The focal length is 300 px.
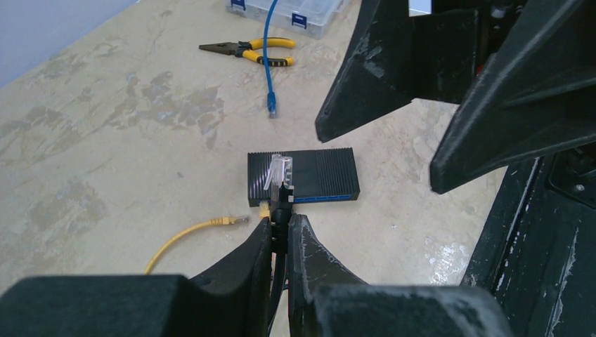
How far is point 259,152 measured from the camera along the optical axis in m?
0.396

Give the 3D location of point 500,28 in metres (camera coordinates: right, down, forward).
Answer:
(0.100, -0.073, 0.152)

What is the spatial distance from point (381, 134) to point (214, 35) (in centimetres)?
34.2

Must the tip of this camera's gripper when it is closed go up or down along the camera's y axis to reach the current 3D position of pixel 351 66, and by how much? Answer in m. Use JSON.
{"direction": "up", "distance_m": 0.082}

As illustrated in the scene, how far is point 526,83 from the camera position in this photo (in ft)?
0.321

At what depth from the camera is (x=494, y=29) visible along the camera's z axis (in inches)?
6.05

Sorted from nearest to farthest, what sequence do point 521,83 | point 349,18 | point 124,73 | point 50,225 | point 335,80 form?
1. point 521,83
2. point 335,80
3. point 50,225
4. point 124,73
5. point 349,18

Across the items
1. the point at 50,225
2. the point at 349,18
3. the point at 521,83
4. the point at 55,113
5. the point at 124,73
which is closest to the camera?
the point at 521,83

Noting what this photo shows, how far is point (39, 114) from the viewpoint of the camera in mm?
443

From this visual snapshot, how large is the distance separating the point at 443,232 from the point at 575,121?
29.5cm

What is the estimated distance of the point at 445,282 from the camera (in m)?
0.357

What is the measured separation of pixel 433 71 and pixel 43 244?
45.3 centimetres

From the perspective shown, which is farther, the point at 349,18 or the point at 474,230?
the point at 349,18

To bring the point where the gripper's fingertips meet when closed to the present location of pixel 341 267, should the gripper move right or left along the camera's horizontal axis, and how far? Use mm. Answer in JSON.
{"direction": "right", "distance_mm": 20}

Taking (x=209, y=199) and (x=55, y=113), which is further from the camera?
(x=55, y=113)

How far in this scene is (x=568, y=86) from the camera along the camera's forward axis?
10.0 centimetres

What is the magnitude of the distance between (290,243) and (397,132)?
374mm

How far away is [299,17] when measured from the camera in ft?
1.653

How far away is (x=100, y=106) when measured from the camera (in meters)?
0.454

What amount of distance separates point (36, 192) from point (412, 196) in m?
0.494

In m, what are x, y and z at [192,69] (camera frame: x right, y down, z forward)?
(-0.181, -0.167, 0.494)

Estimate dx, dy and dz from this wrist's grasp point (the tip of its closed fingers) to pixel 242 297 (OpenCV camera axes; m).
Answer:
(-0.005, 0.002, -0.086)

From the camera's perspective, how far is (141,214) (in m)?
0.380

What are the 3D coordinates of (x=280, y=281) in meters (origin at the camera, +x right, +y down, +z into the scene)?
(-0.010, 0.048, 0.130)

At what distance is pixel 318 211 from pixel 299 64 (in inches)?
10.33

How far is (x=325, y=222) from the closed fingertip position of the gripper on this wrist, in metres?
0.243
